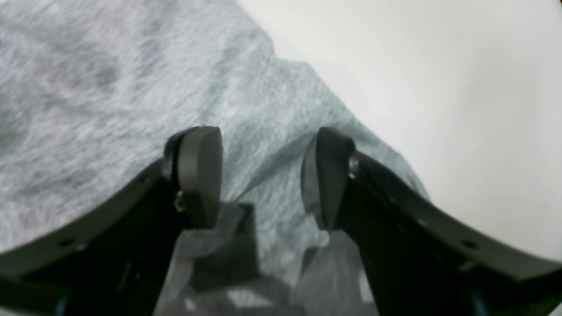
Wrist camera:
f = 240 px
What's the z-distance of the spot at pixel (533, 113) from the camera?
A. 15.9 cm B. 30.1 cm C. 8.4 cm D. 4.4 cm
A.
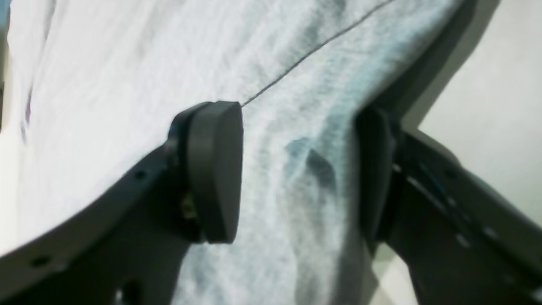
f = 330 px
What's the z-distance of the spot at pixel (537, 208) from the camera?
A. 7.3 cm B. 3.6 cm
A.
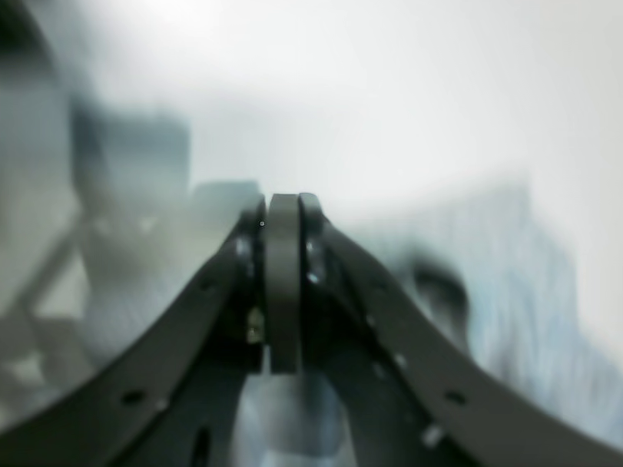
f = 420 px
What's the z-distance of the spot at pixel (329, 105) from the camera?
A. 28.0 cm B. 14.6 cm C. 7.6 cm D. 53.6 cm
B.
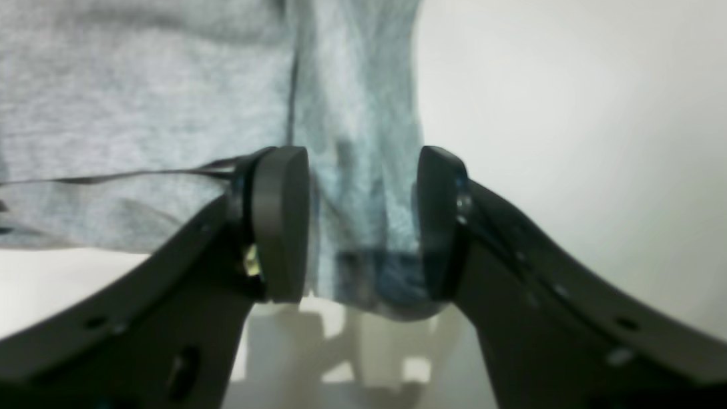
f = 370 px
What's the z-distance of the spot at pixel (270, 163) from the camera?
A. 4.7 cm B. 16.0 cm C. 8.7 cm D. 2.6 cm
C.
